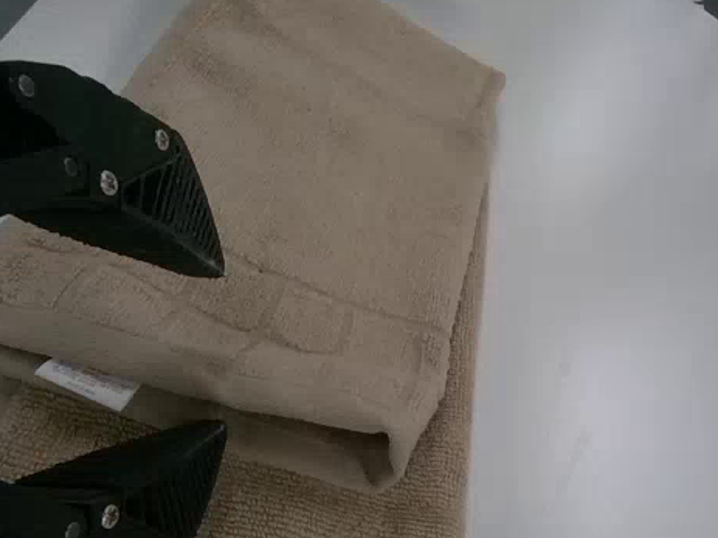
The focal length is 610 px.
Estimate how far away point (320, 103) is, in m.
0.327
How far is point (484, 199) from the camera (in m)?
0.346
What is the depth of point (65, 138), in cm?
11.4
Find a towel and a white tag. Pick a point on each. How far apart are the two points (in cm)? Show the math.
Towel: at (335, 126), depth ≈ 32.1 cm
White tag: at (109, 389), depth ≈ 19.8 cm
Gap in the image plane ≈ 14.1 cm
Depth gap = 32.1 - 19.8 = 12.3 cm
Distance = √(gap in the image plane² + depth gap²) = √(14.1² + 12.3²) = 18.7 cm
